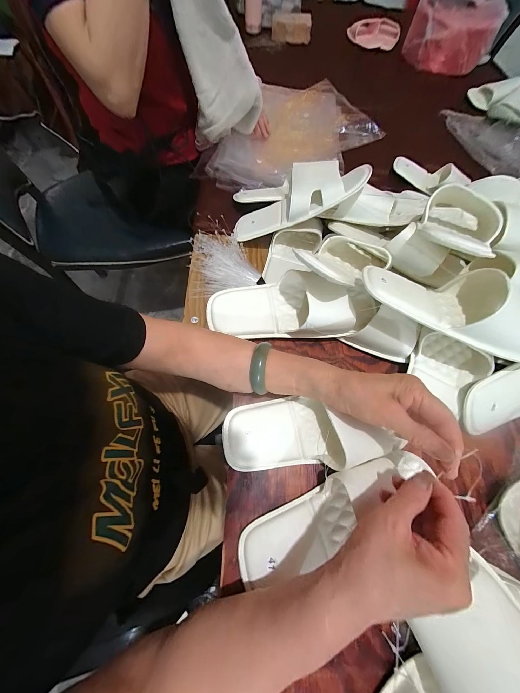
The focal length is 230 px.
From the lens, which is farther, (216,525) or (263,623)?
(216,525)

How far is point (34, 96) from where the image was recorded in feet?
4.069

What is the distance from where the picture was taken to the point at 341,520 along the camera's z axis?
25.6 centimetres

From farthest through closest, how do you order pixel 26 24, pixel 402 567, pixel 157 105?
pixel 26 24 > pixel 157 105 > pixel 402 567

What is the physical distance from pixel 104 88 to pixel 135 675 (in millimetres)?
763

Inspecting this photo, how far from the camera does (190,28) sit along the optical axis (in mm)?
436

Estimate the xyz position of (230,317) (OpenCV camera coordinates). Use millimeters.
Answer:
(-44, -43, 342)

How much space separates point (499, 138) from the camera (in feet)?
2.494

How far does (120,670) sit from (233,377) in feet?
0.863

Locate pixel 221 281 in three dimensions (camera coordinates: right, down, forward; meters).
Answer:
(-0.072, -0.123, 0.432)

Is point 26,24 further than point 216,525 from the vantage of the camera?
Yes

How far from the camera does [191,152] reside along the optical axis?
61.2 cm

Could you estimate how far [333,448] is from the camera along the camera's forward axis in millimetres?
287

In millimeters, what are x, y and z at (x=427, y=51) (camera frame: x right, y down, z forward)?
(661, -1163, 903)

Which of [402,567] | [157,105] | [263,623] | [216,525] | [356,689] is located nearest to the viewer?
[402,567]

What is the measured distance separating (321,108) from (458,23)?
2.563ft

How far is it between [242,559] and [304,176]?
56.6 cm

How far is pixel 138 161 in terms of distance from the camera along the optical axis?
57.3 cm

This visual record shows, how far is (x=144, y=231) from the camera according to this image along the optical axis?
726 millimetres

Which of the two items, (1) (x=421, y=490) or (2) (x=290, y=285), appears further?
(2) (x=290, y=285)

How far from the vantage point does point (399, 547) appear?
0.164 meters

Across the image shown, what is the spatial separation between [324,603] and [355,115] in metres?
0.932

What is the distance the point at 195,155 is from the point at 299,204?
0.425 meters
